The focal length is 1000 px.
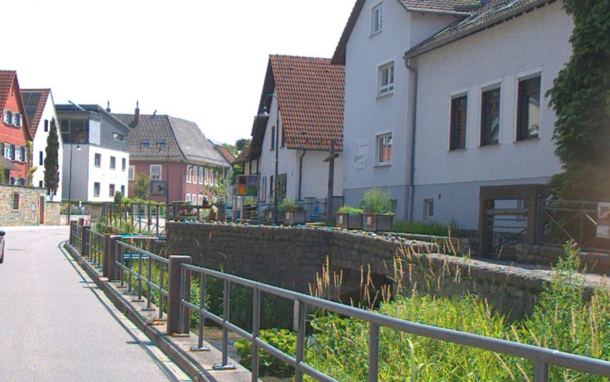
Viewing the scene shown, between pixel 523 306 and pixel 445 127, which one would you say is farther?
pixel 445 127

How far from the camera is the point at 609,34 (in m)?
23.7

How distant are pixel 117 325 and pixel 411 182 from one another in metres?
23.2

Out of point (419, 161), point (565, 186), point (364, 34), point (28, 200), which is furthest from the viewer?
point (28, 200)

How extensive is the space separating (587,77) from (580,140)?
1.43 m

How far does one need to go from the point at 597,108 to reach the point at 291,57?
3417 cm

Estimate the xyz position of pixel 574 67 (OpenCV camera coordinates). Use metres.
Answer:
(6.39, -2.78, 24.40)

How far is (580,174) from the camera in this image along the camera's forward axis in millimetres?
23704

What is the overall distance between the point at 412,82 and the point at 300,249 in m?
17.9

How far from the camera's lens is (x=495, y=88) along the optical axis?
3194 cm

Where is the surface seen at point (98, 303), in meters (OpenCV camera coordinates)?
(-4.27, 2.22, 20.36)

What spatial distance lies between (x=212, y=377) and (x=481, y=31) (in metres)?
24.4

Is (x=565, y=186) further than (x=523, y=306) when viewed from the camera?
Yes

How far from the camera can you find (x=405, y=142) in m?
38.4

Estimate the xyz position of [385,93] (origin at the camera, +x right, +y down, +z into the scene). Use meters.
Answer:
(3.25, -3.77, 41.28)

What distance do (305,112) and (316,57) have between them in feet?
16.4

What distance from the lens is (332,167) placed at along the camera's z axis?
45.8 meters

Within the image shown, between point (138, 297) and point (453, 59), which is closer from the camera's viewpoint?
point (138, 297)

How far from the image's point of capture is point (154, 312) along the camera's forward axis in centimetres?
1769

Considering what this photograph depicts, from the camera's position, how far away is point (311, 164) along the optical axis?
52584 millimetres

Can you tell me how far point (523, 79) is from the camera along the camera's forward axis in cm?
3020

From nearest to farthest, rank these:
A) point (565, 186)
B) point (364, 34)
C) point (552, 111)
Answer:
point (565, 186)
point (552, 111)
point (364, 34)

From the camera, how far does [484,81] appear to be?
3241 centimetres
